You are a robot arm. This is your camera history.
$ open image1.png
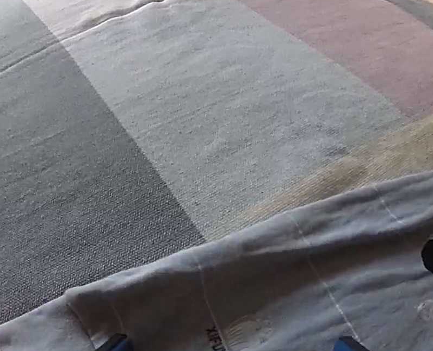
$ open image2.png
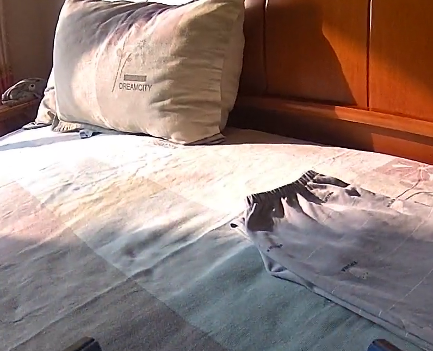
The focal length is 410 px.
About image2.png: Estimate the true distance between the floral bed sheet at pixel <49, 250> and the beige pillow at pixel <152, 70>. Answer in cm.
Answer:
47.8
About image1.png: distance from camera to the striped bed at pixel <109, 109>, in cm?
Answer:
26.1
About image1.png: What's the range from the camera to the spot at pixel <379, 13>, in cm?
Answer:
39.2
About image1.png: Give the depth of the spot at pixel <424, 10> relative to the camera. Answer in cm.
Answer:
41.5
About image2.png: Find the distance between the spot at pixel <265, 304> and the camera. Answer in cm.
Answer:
36.4
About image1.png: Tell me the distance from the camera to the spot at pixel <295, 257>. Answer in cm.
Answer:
18.3
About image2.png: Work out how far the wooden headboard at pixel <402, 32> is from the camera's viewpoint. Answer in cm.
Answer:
61.9
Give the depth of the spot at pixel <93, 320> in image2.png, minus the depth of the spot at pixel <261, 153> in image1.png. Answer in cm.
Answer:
13.5
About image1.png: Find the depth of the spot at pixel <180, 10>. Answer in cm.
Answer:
36.2
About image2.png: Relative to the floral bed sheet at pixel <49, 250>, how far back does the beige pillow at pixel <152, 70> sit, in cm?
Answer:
33.9
